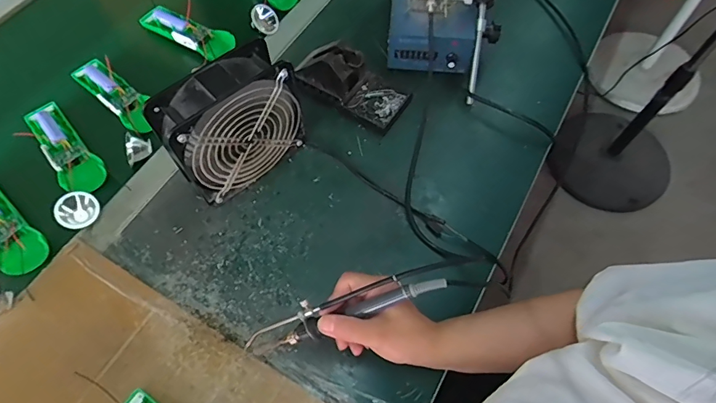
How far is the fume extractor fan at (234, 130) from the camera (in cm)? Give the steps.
Edge pixels: (162, 145), (290, 64)
Actual size across the line of sight ≈ 17.2 cm
Size in the image = √((290 − 162)² + (145 − 64)²) = 151 px
Focal length ≈ 450 px
Depth = focal length × actual size / size in the image = 450 × 17.2 / 151 = 51.3 cm
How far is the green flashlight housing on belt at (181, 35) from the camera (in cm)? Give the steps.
Edge pixels: (142, 17), (230, 50)
Actual size across the line of sight ≈ 13.9 cm
Size in the image = √((230 − 142)² + (50 − 17)²) = 94 px
Depth = focal length × actual size / size in the image = 450 × 13.9 / 94 = 66.5 cm
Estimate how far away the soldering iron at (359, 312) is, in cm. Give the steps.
Edge pixels: (244, 346), (445, 279)
Actual size across the line of sight ≈ 19.1 cm
Size in the image = √((445 − 244)² + (346 − 279)²) = 212 px
Depth = focal length × actual size / size in the image = 450 × 19.1 / 212 = 40.5 cm
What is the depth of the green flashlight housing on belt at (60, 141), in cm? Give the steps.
Edge pixels: (44, 105), (91, 192)
Actual size across the line of sight ≈ 12.7 cm
Size in the image = √((91 − 44)² + (192 − 105)²) = 99 px
Depth = focal length × actual size / size in the image = 450 × 12.7 / 99 = 57.7 cm
